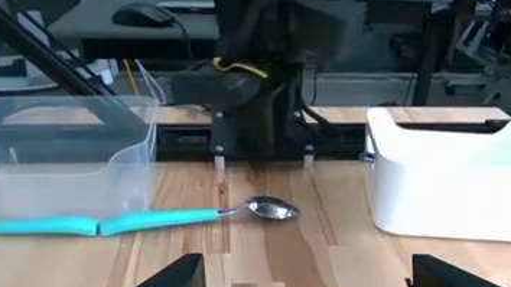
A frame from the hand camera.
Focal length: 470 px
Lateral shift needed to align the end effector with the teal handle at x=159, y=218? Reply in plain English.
11 centimetres left, roughly.
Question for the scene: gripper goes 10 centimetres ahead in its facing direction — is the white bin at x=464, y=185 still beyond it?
yes
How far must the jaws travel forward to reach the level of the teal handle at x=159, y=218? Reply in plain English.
Roughly 31 centimetres ahead of the tips.
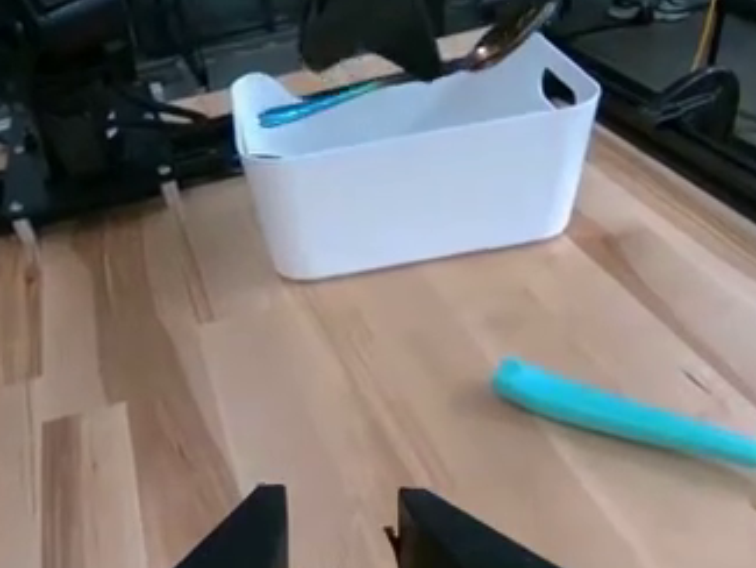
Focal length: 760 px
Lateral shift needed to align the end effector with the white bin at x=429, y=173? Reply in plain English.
7 centimetres right, roughly.
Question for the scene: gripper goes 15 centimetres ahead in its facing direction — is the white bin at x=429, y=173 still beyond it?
yes
